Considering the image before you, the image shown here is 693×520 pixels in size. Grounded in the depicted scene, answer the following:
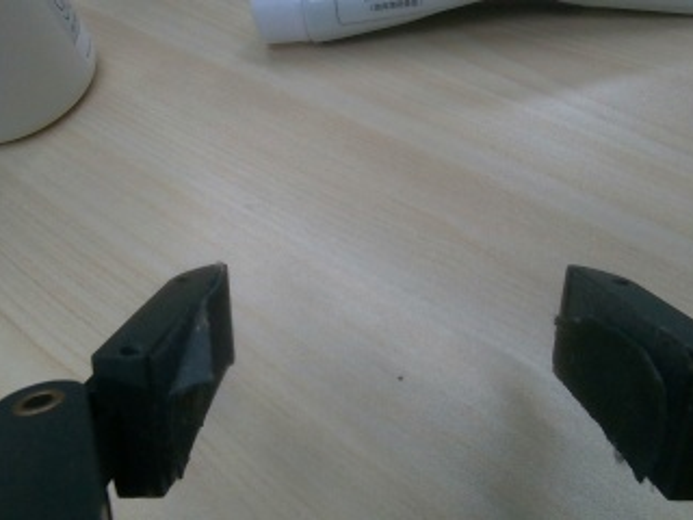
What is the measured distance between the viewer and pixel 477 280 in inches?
5.37

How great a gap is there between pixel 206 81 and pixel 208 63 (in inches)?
0.40

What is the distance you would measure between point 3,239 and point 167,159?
0.196 ft

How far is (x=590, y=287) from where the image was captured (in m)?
0.088

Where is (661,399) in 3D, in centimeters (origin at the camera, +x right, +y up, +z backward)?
(4.7, -2.1, -7.0)

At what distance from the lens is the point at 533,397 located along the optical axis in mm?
120

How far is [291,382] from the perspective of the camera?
4.99 inches

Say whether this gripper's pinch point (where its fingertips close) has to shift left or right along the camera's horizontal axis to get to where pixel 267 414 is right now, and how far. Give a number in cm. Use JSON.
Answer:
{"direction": "left", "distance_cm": 3.0}

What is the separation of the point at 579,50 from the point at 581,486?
15.1 centimetres

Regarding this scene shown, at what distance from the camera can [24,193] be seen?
0.542 ft

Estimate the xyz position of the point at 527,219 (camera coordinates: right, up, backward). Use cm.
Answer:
(5.6, 1.2, -14.4)

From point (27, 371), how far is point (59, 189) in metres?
0.066

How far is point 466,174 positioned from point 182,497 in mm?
124

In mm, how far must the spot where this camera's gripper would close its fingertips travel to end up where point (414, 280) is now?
28

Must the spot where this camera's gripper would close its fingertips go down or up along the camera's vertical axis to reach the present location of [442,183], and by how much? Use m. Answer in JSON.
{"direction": "up", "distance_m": 0.034}

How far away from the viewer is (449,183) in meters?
0.153

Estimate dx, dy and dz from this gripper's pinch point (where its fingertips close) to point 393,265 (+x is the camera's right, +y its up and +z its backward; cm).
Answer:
(0.4, 0.7, -2.8)

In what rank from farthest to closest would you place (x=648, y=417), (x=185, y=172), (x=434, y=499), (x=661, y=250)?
(x=185, y=172) > (x=661, y=250) > (x=434, y=499) > (x=648, y=417)

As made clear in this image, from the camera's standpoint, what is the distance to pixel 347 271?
0.141 meters

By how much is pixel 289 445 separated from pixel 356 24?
0.486 ft

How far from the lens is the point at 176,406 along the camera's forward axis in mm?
70

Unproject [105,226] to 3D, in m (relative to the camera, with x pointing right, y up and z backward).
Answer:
(-0.080, 0.011, -0.156)

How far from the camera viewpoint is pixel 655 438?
7.1 centimetres

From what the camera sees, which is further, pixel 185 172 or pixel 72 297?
pixel 185 172

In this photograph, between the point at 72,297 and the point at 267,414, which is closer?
the point at 267,414

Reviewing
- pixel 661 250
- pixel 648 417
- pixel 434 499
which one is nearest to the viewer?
pixel 648 417
